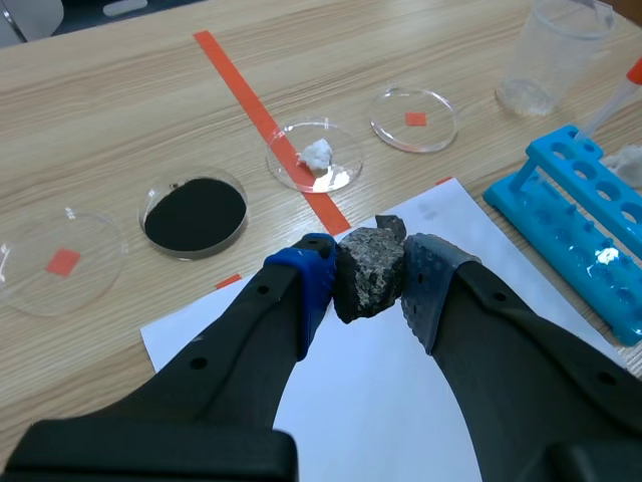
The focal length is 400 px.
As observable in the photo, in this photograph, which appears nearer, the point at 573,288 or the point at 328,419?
the point at 328,419

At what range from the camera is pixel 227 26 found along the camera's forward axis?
0.453 m

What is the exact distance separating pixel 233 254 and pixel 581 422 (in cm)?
26.3

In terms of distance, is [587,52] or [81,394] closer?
[81,394]

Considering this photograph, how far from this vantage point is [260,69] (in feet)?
1.372

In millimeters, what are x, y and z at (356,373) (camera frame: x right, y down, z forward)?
(22, 84, 265)

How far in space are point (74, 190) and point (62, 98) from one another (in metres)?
0.117

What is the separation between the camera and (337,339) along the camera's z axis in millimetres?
276

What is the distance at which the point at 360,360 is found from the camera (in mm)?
269

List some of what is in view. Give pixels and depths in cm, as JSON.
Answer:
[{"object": "white paper", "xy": [371, 403], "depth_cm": 25.6}, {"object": "dark grey mineral", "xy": [370, 272], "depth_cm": 13.1}]

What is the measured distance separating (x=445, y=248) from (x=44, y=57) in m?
0.471

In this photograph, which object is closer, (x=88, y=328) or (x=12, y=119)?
(x=88, y=328)

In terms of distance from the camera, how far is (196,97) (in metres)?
0.389

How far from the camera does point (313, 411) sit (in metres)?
0.251

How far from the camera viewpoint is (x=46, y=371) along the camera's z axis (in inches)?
9.90

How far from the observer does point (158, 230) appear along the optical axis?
30.5 cm

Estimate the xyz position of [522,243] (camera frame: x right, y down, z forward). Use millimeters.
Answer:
(166, -4, 330)

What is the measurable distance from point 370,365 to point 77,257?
0.229 meters
